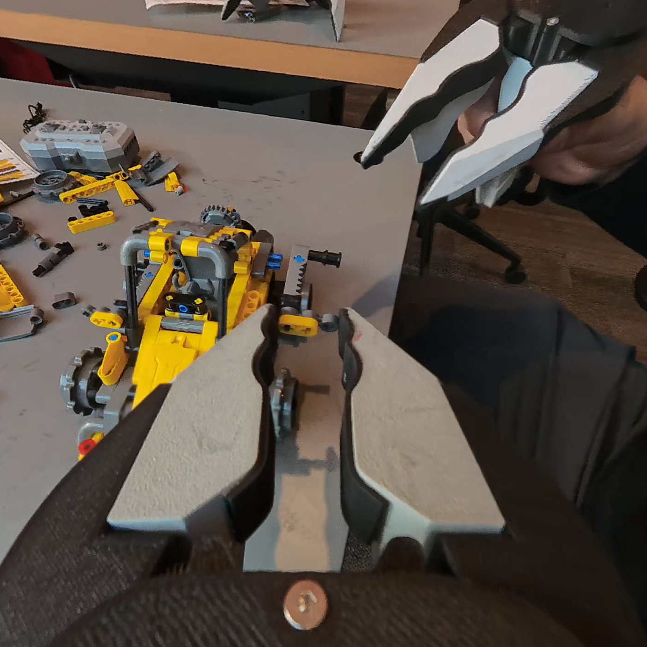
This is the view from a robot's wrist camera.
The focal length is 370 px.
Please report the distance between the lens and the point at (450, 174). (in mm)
about 192 millimetres
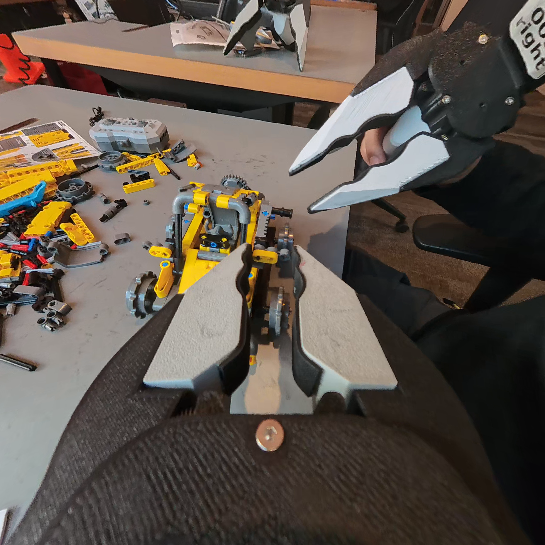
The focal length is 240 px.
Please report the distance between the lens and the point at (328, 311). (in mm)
about 86 millimetres
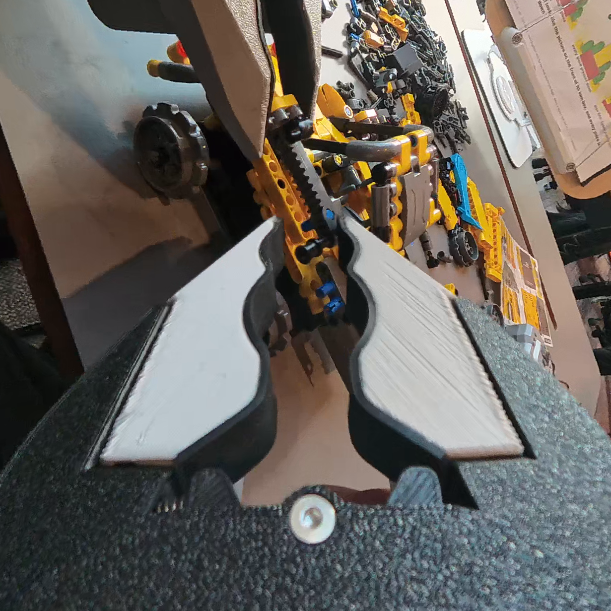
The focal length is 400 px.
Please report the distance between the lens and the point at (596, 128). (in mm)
about 510 millimetres
